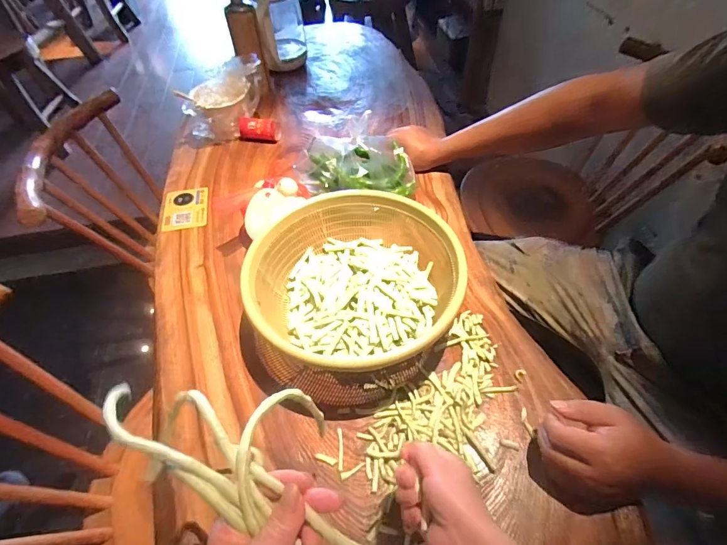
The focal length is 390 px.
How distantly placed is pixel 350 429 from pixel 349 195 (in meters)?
0.369

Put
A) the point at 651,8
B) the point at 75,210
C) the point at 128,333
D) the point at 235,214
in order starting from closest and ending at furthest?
the point at 235,214 < the point at 75,210 < the point at 651,8 < the point at 128,333

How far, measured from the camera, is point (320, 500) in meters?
0.268

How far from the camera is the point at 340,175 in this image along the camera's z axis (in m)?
0.769

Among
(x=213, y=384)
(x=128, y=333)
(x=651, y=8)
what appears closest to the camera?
(x=213, y=384)

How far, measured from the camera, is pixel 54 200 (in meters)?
0.918

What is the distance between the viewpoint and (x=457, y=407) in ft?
1.779

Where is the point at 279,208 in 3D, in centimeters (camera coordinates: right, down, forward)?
(-15.0, -11.4, 70.7)

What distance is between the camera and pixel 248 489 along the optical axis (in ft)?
0.874

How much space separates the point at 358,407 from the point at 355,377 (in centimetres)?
4.3

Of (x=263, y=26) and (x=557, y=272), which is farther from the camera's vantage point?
(x=263, y=26)

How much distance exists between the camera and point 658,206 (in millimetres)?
1116

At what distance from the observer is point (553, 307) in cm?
80.4

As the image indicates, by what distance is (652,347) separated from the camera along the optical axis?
63.7cm

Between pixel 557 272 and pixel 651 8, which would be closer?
pixel 557 272

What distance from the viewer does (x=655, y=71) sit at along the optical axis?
0.630 meters

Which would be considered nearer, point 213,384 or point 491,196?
point 213,384

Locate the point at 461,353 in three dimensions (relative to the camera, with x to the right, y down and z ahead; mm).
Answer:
(149, 123, 598)

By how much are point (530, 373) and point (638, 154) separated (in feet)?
2.709

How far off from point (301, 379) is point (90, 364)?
1359 millimetres

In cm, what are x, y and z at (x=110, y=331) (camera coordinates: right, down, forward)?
(-101.7, 23.9, 158.7)

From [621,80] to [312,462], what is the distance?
758 mm

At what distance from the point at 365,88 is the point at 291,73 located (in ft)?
0.914
